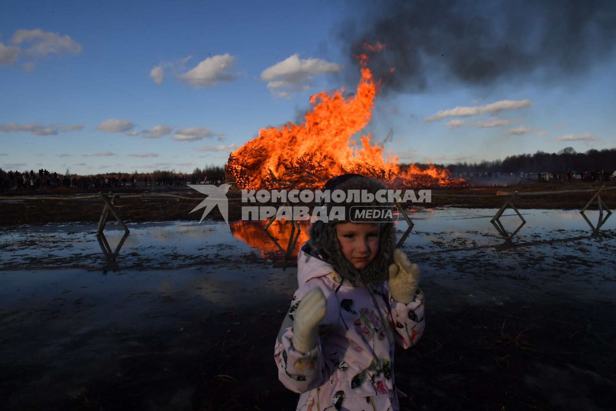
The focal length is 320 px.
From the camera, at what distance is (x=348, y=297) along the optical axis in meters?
1.88

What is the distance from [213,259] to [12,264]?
4.60 meters

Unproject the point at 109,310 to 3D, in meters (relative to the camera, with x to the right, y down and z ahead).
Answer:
(-3.00, 1.59, 4.91)

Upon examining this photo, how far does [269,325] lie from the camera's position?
4359 millimetres

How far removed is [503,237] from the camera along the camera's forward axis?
10.1 metres

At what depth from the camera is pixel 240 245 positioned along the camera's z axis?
31.6 feet

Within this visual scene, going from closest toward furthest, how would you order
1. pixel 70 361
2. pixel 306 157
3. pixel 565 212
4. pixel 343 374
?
1. pixel 343 374
2. pixel 70 361
3. pixel 306 157
4. pixel 565 212

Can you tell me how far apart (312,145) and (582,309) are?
10.5m

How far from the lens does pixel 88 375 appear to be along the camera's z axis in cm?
328

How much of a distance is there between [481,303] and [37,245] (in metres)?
11.8

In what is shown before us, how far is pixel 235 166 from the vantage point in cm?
1446

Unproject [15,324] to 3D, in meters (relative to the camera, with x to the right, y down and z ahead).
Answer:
(-4.04, 1.64, 4.49)

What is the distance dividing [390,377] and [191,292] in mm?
4610

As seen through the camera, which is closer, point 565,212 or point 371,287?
point 371,287

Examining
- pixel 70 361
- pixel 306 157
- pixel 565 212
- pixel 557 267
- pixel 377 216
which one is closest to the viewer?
pixel 377 216

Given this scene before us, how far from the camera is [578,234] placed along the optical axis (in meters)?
10.5

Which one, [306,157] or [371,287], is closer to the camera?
[371,287]

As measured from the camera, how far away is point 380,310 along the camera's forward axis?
195 cm

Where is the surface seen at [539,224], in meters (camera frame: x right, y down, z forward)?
(9.08, 0.75, 12.76)

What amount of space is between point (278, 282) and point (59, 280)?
437 cm

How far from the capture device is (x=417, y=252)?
8.26m

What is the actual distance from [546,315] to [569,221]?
39.0 feet

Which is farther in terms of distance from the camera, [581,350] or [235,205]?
[235,205]
